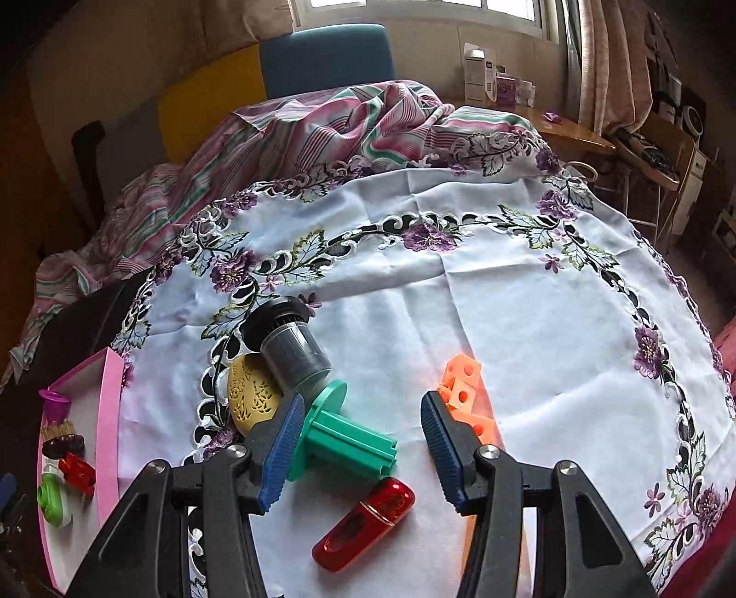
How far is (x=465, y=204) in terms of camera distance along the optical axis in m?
0.32

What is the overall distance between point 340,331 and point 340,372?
38 millimetres

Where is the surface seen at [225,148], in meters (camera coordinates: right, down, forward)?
(-0.310, -0.393, 0.499)

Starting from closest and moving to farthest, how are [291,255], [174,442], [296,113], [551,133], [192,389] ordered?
[174,442] < [192,389] < [291,255] < [296,113] < [551,133]

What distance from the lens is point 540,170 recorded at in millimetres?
332

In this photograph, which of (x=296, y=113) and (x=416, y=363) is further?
(x=296, y=113)

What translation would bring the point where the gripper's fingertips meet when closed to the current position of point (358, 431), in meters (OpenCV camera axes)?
(-0.003, 0.027, 0.027)

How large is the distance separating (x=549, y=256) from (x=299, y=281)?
0.901ft

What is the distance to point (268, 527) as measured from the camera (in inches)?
5.79

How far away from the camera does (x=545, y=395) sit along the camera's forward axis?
17.7 centimetres

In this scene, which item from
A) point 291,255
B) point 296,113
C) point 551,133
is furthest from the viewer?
point 551,133

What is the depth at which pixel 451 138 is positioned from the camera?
0.35 m

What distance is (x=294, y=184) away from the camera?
15.98 inches

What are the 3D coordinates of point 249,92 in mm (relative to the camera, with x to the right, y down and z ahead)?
(-319, -653, 559)

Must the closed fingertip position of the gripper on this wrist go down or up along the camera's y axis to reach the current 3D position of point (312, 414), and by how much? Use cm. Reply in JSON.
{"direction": "down", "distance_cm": 2.0}

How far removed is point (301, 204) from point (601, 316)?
1.325ft

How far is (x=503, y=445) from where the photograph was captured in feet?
0.53

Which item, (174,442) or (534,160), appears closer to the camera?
(174,442)

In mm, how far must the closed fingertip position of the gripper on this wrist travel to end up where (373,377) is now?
82

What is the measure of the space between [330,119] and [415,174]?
0.639ft

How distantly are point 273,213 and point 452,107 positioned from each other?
407mm

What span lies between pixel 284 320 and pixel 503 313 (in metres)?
0.18

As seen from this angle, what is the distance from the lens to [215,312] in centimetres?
27.3

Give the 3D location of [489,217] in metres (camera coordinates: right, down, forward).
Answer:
(0.159, -0.129, 0.310)

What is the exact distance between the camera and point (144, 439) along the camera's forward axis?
190mm

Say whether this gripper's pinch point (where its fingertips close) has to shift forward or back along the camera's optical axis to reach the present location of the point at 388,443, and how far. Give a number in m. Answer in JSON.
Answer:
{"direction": "forward", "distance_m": 0.020}

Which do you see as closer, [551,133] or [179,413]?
[179,413]
